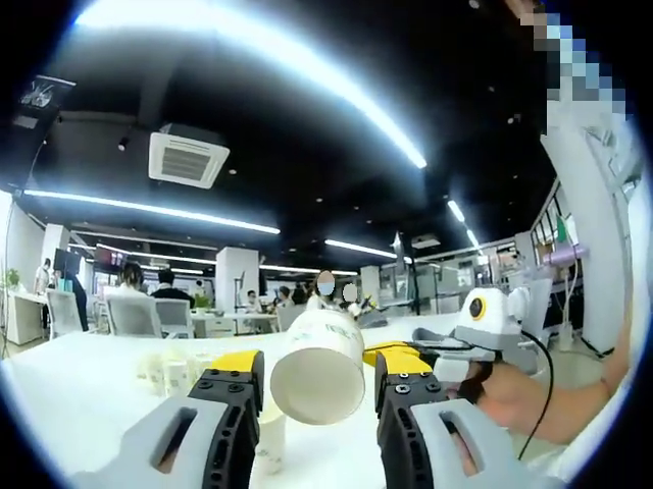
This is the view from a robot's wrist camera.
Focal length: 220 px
depth excess of the cups near (x=168, y=373) over the paper cup near (x=318, y=369): 190 mm.
camera-to-point at (x=415, y=196) distance: 3414 mm.
sensor-to-point at (x=159, y=332) distance: 1039 mm.
the point at (x=480, y=188) depth from viewpoint: 3052 mm.
the point at (x=410, y=360) distance from lens: 90 mm.
viewer distance to the point at (x=359, y=253): 5575 mm.
